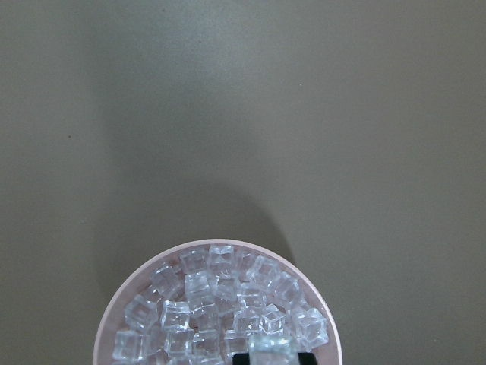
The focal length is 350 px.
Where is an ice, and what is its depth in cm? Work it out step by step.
Pixel: (140, 311)
Opposite edges: (129, 302), (152, 325)
Size in pixels = sqrt((152 - 129)**2 + (325 - 302)**2) = 33 px
Real size ~ 2.9 cm
Depth = focal length * real size / size in pixels = 350 * 2.9 / 33 = 30.8 cm
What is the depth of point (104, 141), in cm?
38.6
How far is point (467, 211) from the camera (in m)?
0.378
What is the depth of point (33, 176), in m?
0.385
